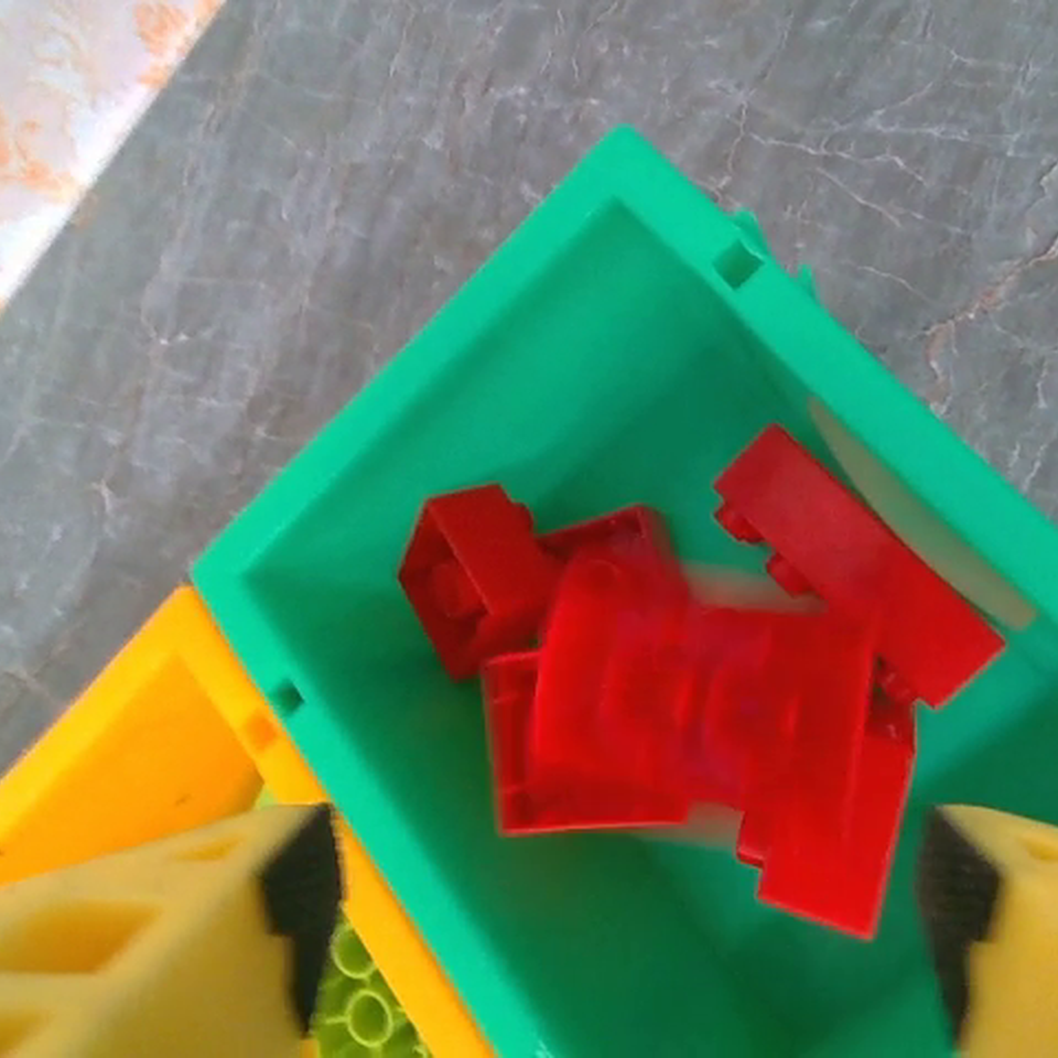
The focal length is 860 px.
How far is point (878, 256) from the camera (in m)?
0.210
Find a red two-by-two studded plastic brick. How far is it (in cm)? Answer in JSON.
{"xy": [834, 552], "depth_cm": 17.4}
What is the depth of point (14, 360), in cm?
30.4
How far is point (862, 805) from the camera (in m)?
0.147
